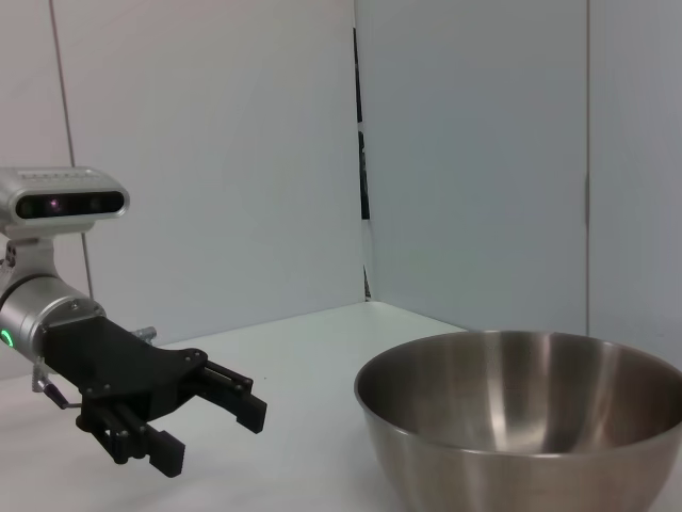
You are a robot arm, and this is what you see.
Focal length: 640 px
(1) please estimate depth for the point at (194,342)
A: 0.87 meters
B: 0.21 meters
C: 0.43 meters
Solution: A
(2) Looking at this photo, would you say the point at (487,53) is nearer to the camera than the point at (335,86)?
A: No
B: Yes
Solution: B
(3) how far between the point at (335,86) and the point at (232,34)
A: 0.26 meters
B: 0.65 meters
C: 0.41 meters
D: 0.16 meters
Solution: D
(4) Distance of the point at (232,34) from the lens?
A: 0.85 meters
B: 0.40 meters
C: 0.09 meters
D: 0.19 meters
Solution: A
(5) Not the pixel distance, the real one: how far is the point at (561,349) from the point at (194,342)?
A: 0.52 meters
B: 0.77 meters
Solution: A
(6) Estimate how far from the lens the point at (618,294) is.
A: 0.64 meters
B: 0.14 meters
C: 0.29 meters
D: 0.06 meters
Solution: A
